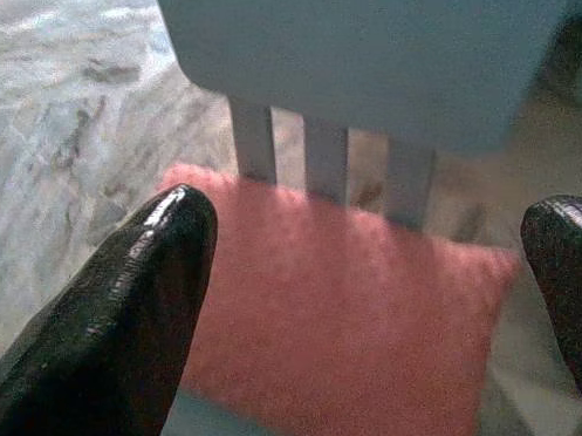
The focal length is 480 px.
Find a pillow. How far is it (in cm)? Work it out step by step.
Position in the image: (343, 335)
Opposite edges: (281, 435), (348, 209)
Size in pixels = √((348 − 281)² + (435 − 209)²) = 236 px
True size ≈ 22.0 cm
Distance from the camera = focal length × true size ÷ size in pixels = 480 × 22.0 ÷ 236 = 44.7 cm
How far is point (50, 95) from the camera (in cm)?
129.7
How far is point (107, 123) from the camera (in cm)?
120.3
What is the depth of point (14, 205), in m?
1.071
